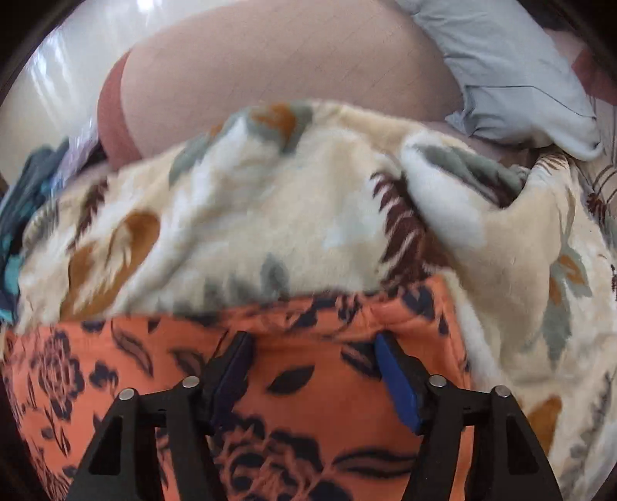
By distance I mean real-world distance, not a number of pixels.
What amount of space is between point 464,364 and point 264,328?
90mm

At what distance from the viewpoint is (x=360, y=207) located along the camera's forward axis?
0.376 ft

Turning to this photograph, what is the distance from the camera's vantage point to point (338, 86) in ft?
0.659

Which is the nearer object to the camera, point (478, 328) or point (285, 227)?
point (478, 328)

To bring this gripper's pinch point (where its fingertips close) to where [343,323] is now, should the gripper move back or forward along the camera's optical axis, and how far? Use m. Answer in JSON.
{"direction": "back", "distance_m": 0.029}

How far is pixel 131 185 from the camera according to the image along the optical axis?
0.534 feet

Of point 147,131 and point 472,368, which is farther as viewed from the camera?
point 147,131

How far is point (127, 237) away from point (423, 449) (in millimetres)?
194

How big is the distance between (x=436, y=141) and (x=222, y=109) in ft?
0.733

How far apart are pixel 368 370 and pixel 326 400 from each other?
0.022 m

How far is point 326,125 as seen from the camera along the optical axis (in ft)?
0.434

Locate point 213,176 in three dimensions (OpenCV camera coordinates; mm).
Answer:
(-56, -53, 117)

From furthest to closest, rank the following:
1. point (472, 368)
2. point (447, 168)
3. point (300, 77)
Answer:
point (300, 77), point (447, 168), point (472, 368)

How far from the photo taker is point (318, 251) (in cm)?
11.3

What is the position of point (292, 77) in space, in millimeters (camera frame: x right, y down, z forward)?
(-22, -206, 189)

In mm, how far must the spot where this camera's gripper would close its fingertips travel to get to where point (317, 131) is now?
125

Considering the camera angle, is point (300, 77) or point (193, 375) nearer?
point (193, 375)

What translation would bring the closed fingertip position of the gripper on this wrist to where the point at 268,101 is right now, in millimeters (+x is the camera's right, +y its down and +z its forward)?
(-49, -221, 78)

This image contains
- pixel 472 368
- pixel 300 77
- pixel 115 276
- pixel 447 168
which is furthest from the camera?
pixel 300 77

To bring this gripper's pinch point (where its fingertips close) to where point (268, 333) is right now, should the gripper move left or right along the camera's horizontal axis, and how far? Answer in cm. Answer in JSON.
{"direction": "left", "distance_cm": 2.1}

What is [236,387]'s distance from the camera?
0.274ft

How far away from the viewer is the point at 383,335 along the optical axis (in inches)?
3.70

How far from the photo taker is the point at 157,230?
0.128 m

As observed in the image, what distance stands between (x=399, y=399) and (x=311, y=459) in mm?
44

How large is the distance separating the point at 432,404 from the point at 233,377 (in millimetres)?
73

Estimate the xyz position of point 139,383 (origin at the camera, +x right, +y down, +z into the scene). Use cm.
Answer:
(-9.1, 5.9, 8.9)

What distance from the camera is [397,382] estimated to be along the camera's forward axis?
78 mm
